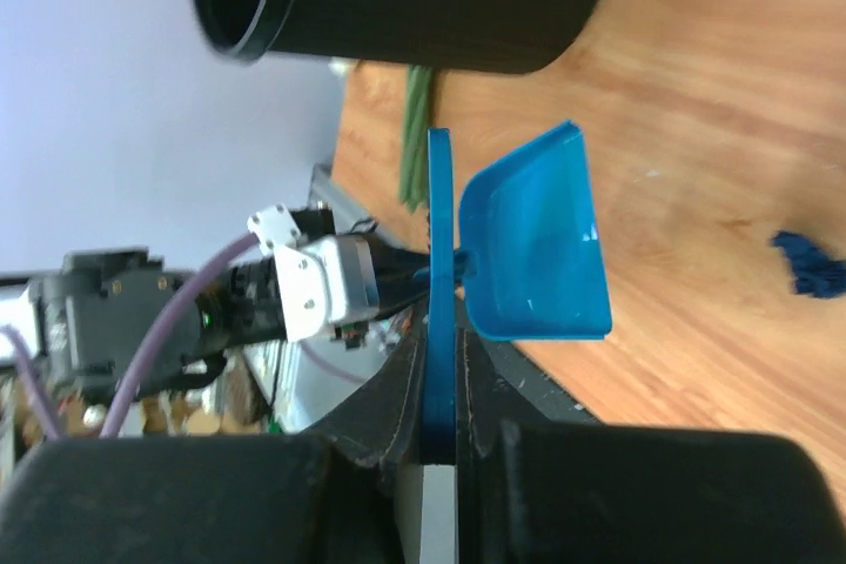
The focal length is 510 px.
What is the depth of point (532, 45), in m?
0.42
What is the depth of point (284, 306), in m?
0.25
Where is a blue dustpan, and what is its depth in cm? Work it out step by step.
Position in the image: (530, 246)
Edges: (513, 152), (543, 339)
Size in the image = √((543 − 513)² + (339 − 152)²) = 189 px
Physical size ≈ 12.2 cm
Depth = focal length × physical size ÷ size in the image = 510 × 12.2 ÷ 189 = 32.9 cm
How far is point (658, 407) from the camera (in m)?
0.41
